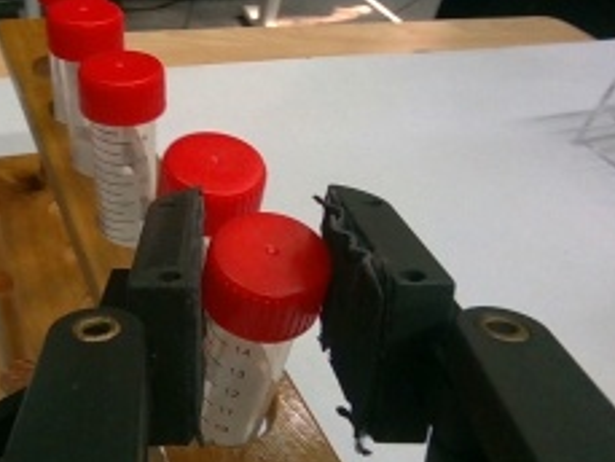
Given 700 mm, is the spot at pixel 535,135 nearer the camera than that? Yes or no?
Yes.

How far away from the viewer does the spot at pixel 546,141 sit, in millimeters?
The camera is 445 mm from the spot at pixel 546,141.

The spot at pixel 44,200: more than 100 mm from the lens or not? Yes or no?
Yes.

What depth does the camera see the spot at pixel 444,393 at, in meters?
The spot at pixel 444,393 sits about 0.076 m away.

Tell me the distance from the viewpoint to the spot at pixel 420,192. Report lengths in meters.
Depth: 0.360 m.

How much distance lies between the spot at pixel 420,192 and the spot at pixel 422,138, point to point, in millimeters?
62 mm

